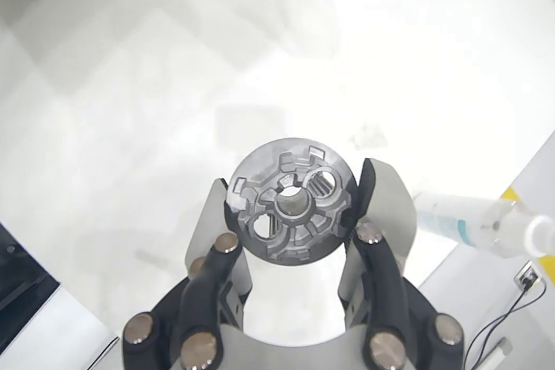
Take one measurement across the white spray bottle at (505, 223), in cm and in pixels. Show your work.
Actual size ≈ 3.9 cm
Opposite edges: (496, 254), (513, 200)
Size in pixels = √((513 - 496)² + (254 - 200)²) = 57 px
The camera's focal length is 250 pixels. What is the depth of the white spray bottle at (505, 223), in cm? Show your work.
Distance from the camera = focal length · actual size / size in pixels = 250 · 3.9 / 57 = 17.1 cm
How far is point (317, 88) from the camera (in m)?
0.243
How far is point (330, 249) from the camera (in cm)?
10.5
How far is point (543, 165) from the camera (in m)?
1.068
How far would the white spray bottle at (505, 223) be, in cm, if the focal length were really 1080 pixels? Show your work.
Distance from the camera = focal length · actual size / size in pixels = 1080 · 3.9 / 57 = 73.9 cm
